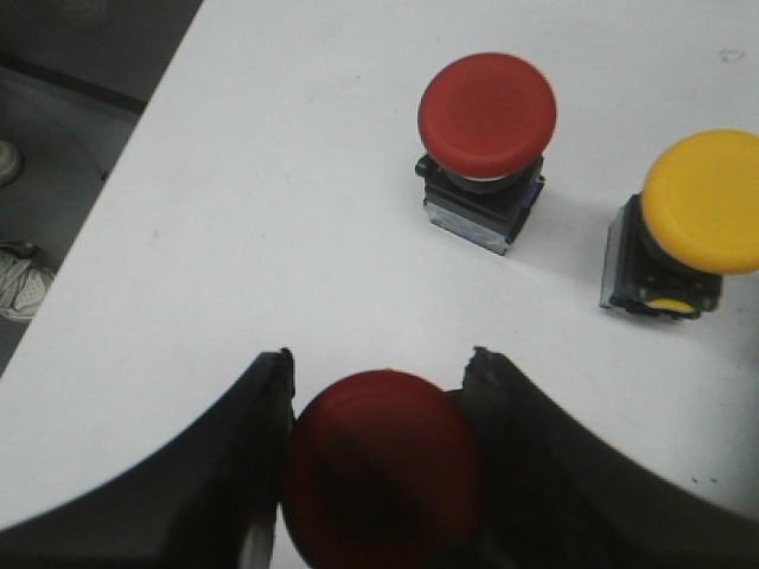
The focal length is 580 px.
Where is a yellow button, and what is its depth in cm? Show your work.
Position in the image: (700, 200)
Opposite edges: (700, 133), (700, 269)
Apparent size = 269 - 133 = 136 px
Actual size ≈ 3.6 cm
Depth = focal length · actual size / apparent size = 580 · 3.6 / 136 = 15.4 cm
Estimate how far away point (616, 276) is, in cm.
19.4
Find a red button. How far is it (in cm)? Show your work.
Position in the image: (489, 107)
Opposite edges: (419, 115), (555, 115)
Apparent size = 555 - 419 = 136 px
Actual size ≈ 3.8 cm
Depth = focal length · actual size / apparent size = 580 · 3.8 / 136 = 16.2 cm
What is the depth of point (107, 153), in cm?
112.3
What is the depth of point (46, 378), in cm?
24.4
